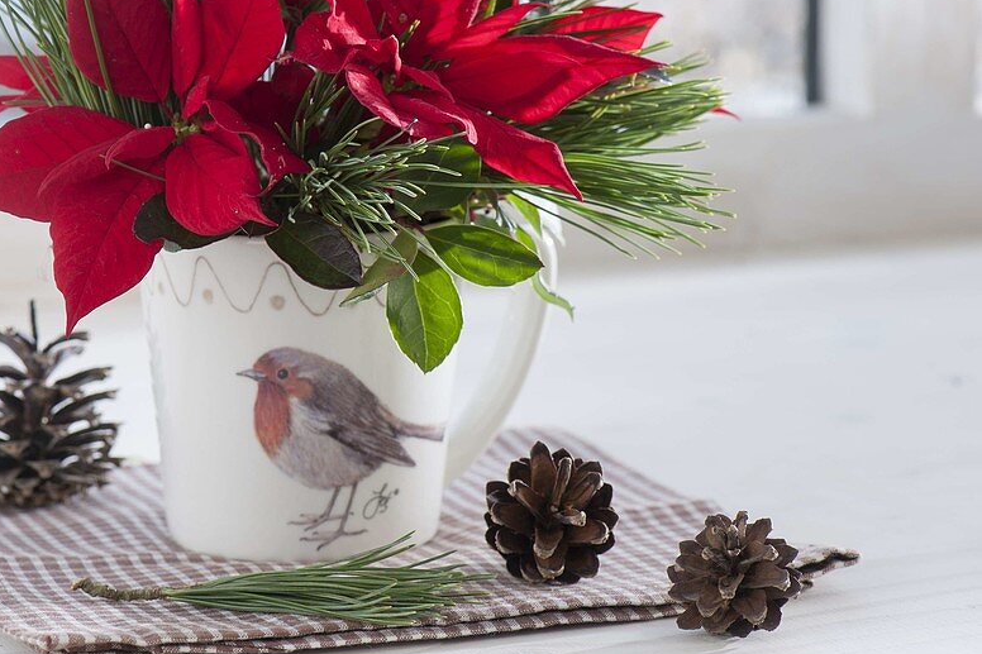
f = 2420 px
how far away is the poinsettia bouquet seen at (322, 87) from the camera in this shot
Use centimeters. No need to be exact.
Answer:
The depth is 64 cm.
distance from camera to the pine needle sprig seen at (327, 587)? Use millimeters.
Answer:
Looks like 641 mm.
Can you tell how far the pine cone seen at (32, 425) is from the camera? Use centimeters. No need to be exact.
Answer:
I'd estimate 75 cm.
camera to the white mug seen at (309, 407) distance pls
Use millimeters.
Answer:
About 658 mm from the camera.
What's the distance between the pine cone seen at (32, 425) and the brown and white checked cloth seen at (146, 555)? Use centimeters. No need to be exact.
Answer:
Roughly 8 cm.
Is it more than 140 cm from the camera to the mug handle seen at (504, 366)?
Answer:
No
